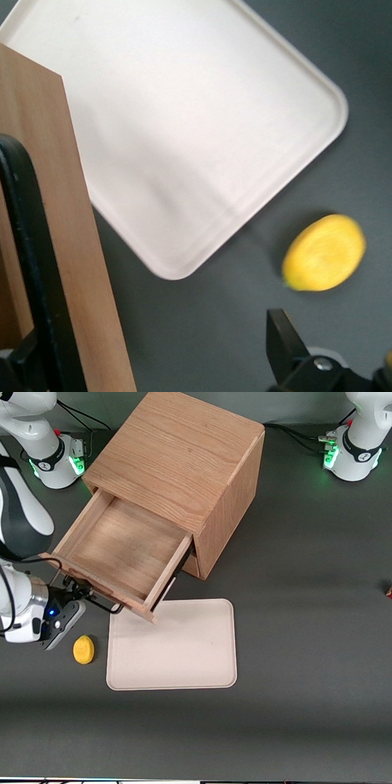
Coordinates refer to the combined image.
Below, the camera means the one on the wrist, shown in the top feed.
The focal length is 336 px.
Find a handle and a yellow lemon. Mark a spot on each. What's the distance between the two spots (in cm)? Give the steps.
Handle: pixel (34, 235), depth: about 11.5 cm
Yellow lemon: pixel (325, 252), depth: about 29.5 cm
Offset across the image: about 17.9 cm
Depth offset = 29.5 - 11.5 = 18.0 cm
Total distance = sqrt(offset across the image^2 + depth offset^2) = sqrt(17.9^2 + 18.0^2) = 25.4 cm
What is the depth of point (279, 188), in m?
0.34
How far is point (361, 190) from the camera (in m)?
0.32
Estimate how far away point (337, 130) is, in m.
0.32
